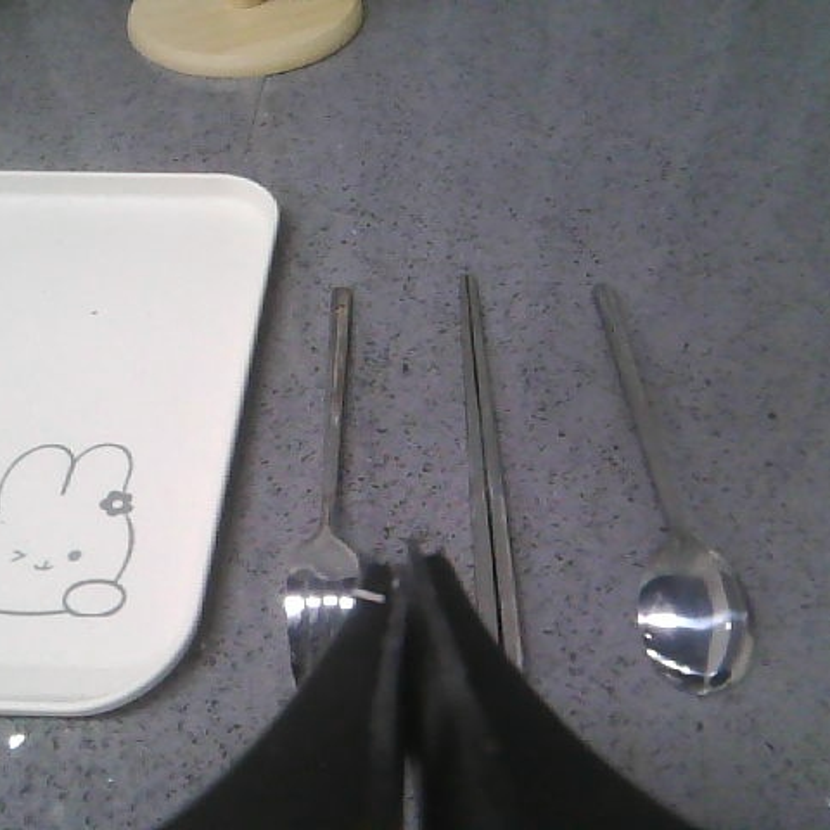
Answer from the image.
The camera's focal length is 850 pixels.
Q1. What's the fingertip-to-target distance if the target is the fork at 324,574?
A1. 0.180 meters

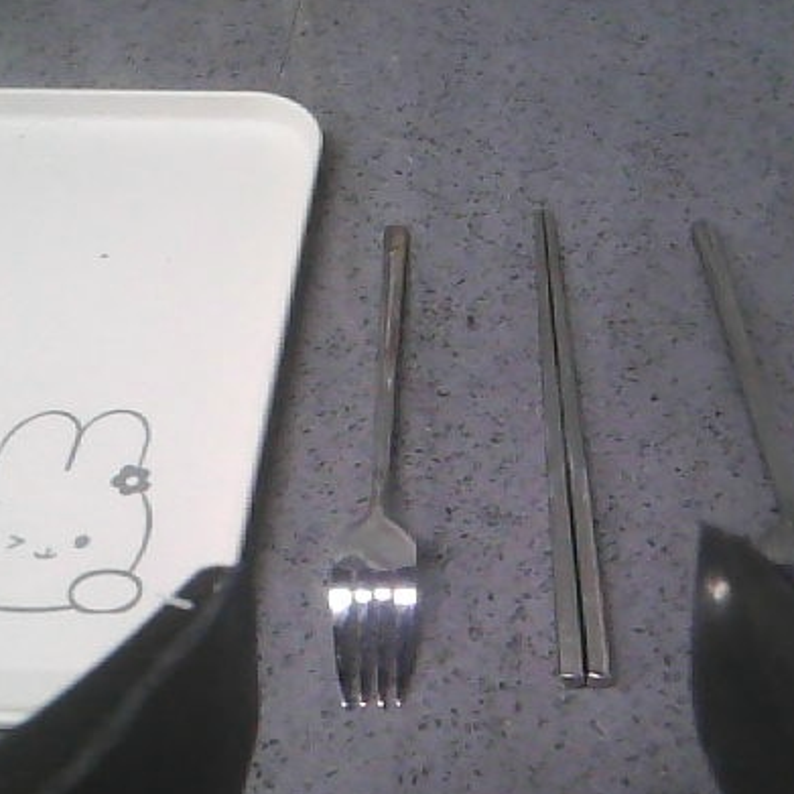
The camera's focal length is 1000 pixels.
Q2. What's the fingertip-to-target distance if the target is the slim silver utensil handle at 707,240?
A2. 0.283 meters

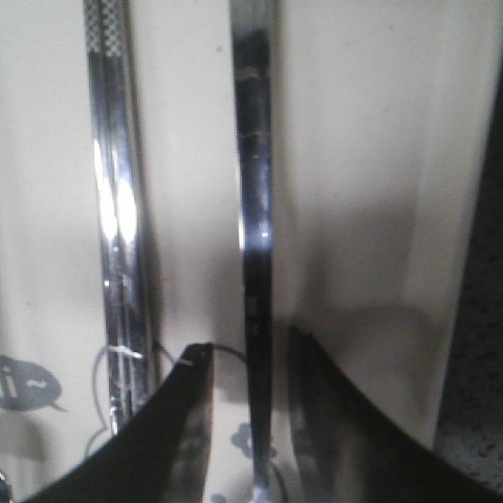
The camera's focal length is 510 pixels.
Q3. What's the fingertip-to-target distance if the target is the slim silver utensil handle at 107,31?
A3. 0.084 meters

